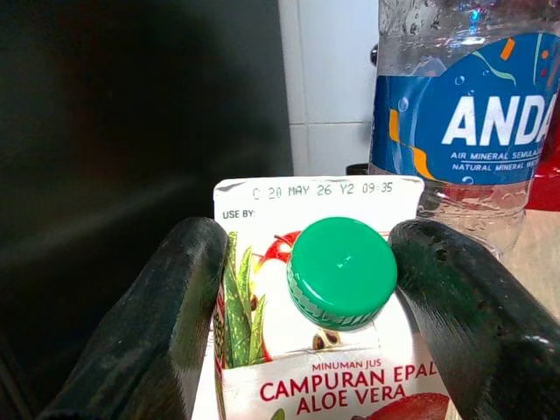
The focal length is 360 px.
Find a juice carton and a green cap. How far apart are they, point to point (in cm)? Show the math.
Juice carton: pixel (324, 351), depth ≈ 9.1 cm
Green cap: pixel (341, 272), depth ≈ 8.9 cm
Difference in the image plane ≈ 2.1 cm
Depth difference = 9.1 - 8.9 = 0.2 cm
Distance = √(difference in the image plane² + depth difference²) = √(2.1² + 0.2²) = 2.1 cm
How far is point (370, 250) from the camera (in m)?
0.093
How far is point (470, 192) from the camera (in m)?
0.119
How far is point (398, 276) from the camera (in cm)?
9.9
